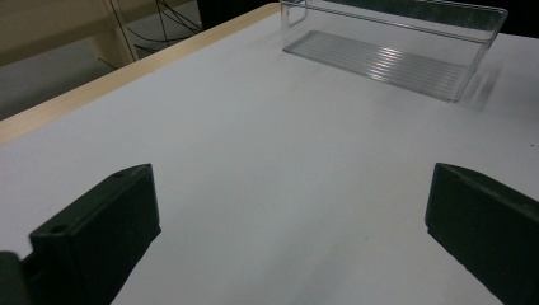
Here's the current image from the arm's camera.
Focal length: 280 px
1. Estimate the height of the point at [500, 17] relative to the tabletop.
~0.075m
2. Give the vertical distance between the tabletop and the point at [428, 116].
~0.000m
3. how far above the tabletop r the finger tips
~0.110m
